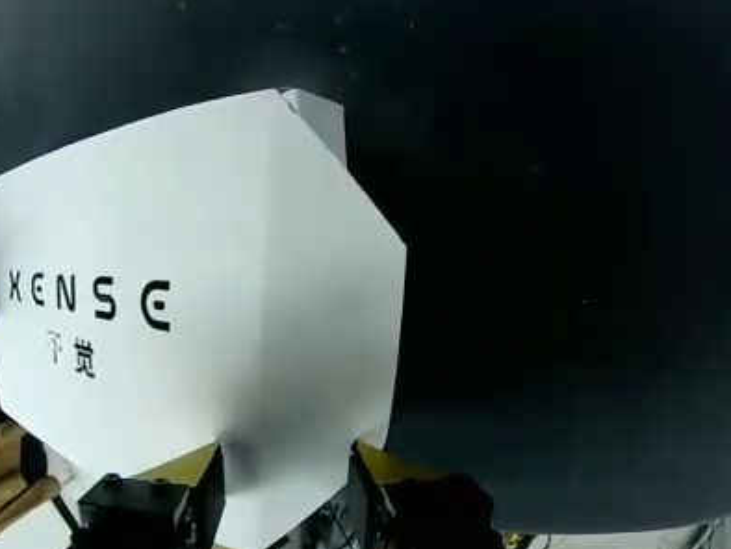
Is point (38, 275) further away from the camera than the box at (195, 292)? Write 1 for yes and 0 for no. 1
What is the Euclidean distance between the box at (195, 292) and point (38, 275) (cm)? 9.9
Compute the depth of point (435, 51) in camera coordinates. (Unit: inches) 4.4
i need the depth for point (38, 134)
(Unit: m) 0.171
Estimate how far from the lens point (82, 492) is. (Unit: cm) 205.6
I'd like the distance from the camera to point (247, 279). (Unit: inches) 3.8
